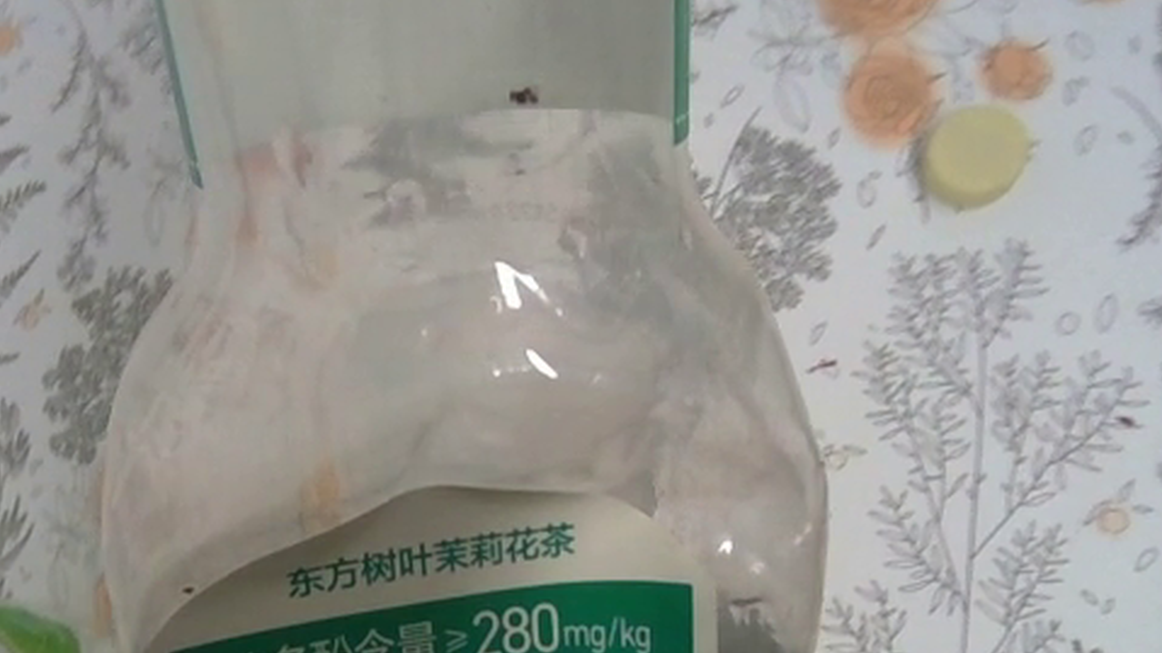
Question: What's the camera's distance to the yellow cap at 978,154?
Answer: 29.9 cm

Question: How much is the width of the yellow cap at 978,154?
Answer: 3.2 cm

